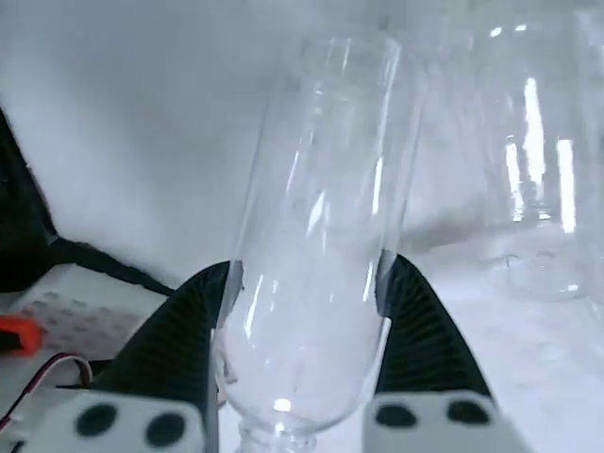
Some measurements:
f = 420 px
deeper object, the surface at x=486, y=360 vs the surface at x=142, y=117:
surface at x=486, y=360
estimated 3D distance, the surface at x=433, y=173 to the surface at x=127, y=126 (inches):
5
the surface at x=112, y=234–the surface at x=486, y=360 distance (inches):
8
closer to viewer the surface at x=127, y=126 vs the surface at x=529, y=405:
surface at x=127, y=126
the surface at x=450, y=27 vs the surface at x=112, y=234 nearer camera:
surface at x=450, y=27
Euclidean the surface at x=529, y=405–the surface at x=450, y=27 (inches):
8
